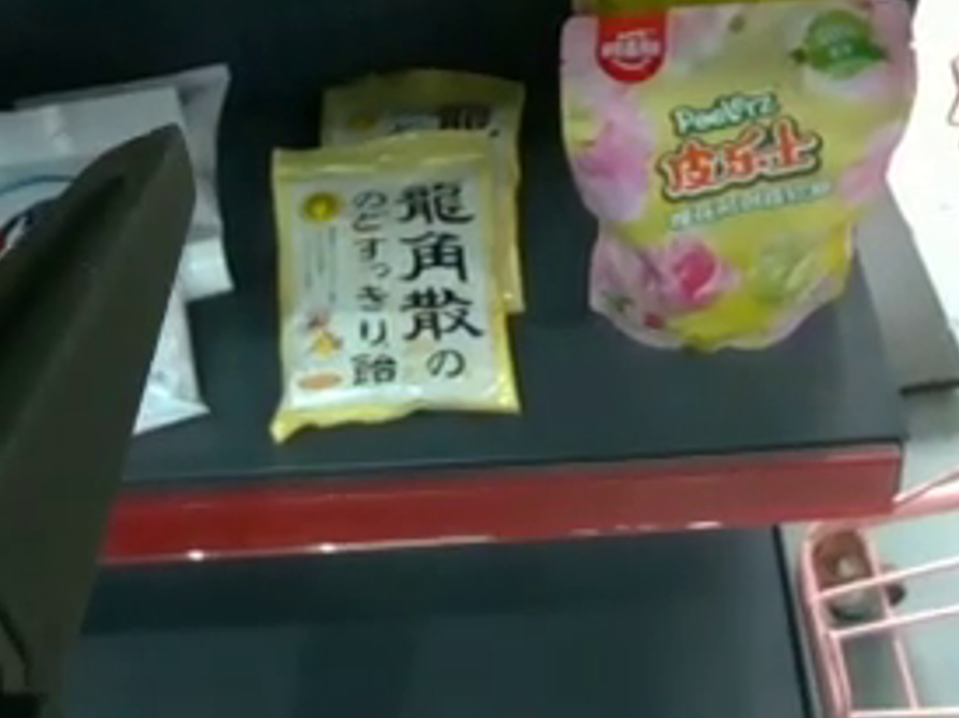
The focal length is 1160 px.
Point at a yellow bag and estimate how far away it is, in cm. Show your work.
Location: (390, 299)
Edge pixels: (282, 292), (495, 273)
Apparent span = √((495 - 282)² + (292 - 273)²) = 214 px
Physical span ≈ 11.9 cm
Depth = focal length × physical span / apparent span = 1160 × 11.9 / 214 = 64.5 cm
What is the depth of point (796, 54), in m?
0.554
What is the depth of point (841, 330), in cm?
65.7
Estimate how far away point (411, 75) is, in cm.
77.0
